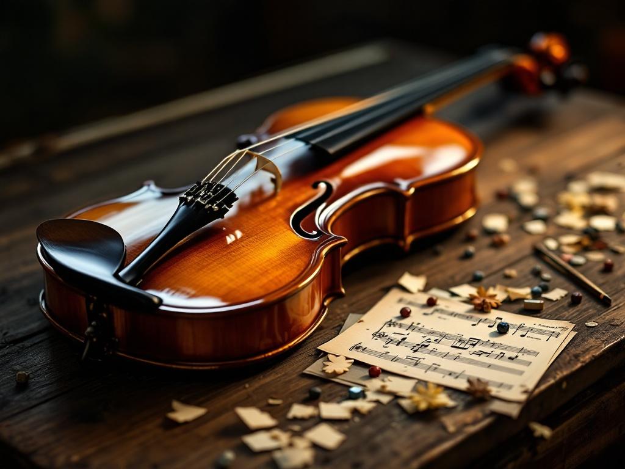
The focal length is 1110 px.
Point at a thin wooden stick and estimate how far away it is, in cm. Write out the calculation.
Pixel: (572, 273)
Opposite edges: (534, 245), (611, 303)
Span in the image = sqrt((611 - 534)^2 + (303 - 245)^2) = 96 px
Actual span: about 7.9 cm
Distance from the camera = focal length * actual span / span in the image = 1110 * 7.9 / 96 = 91.3 cm
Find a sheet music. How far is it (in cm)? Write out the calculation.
Pixel: (454, 344)
Opposite edges: (321, 345), (555, 353)
Span in the image = sqrt((555 - 321)^2 + (353 - 345)^2) = 234 px
Actual span: about 17.3 cm
Distance from the camera = focal length * actual span / span in the image = 1110 * 17.3 / 234 = 82.1 cm
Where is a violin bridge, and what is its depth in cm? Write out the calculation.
Pixel: (267, 168)
Opposite edges: (251, 150), (281, 187)
Span in the image = sqrt((281 - 251)^2 + (187 - 150)^2) = 48 px
Actual span: about 3.8 cm
Distance from the camera = focal length * actual span / span in the image = 1110 * 3.8 / 48 = 87.9 cm
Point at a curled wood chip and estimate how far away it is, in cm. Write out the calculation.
Pixel: (266, 440)
Opposite edges: (243, 442), (290, 438)
Span in the image = sqrt((290 - 243)^2 + (442 - 438)^2) = 47 px
Actual span: about 3.1 cm
Distance from the camera = focal length * actual span / span in the image = 1110 * 3.1 / 47 = 73.2 cm
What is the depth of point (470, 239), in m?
0.979
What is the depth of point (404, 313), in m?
0.856
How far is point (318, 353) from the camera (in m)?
0.821
